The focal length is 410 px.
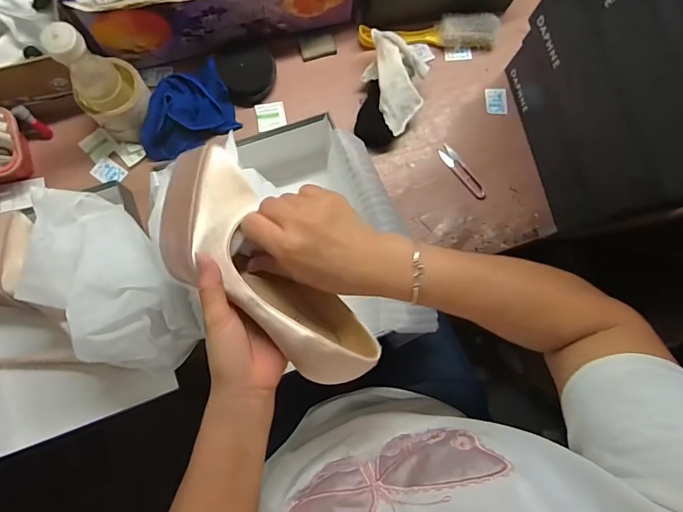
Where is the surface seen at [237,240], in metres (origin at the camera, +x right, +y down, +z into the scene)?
(-0.089, -0.013, 0.349)

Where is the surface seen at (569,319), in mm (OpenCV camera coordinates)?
(182, 51, 328)

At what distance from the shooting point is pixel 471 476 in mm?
278

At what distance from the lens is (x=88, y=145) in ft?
2.019

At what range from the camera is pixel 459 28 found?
2.139 ft

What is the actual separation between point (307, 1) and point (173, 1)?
194mm

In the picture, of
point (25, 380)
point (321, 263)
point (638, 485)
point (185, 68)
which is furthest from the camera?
point (185, 68)

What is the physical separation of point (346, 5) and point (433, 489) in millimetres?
655

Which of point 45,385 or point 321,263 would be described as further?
point 45,385

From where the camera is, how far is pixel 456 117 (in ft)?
2.204

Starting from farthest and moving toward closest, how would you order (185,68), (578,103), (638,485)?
1. (185,68)
2. (578,103)
3. (638,485)

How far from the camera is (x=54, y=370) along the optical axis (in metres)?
0.583

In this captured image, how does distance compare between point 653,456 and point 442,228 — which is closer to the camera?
point 653,456

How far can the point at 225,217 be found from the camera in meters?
0.345

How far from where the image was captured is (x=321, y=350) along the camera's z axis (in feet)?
1.067

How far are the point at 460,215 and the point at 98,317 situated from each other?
50.8 cm

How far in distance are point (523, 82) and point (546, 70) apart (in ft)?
0.279

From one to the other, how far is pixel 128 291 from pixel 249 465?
241 mm

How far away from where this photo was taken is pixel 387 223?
0.508 metres

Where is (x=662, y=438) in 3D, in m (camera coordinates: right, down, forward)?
(0.194, 0.110, 0.247)

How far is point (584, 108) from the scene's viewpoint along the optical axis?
487 mm

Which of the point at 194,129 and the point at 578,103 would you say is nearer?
the point at 578,103

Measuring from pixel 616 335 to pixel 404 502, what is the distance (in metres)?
0.212
